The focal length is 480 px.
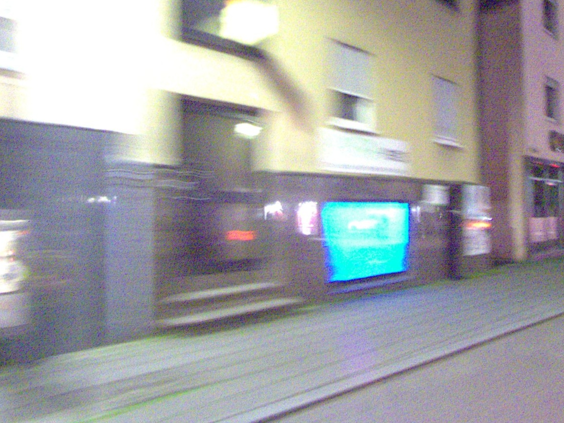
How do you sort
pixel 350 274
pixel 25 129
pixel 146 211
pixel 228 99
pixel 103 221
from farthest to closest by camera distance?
pixel 350 274 > pixel 228 99 > pixel 146 211 > pixel 103 221 > pixel 25 129

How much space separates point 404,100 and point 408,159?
1.11m

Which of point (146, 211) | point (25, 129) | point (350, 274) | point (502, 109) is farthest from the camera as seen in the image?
point (502, 109)

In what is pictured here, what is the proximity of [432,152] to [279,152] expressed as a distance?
4.35 meters

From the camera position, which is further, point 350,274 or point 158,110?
point 350,274

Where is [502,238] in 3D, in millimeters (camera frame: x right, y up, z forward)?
(7050, -823, 15190)

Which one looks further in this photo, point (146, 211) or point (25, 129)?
point (146, 211)

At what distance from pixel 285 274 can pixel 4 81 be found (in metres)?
4.13

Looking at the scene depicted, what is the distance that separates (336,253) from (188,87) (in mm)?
4066

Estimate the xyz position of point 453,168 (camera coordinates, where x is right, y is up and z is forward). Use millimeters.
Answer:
(3820, 925, 10573)

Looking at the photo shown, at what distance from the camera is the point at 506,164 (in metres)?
15.1

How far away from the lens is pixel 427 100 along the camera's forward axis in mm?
9819

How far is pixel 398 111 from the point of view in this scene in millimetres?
9153

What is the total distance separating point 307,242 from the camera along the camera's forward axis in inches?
282

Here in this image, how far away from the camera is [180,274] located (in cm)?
603

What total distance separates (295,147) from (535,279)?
19.8 ft

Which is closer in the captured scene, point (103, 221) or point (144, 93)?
point (103, 221)

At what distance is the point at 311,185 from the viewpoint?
728 cm

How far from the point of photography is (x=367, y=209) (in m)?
9.20

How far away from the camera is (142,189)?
5401 millimetres

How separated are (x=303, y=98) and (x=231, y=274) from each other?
9.32ft

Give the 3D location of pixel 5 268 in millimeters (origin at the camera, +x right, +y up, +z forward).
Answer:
(-2599, -516, 4518)

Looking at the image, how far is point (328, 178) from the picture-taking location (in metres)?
7.52
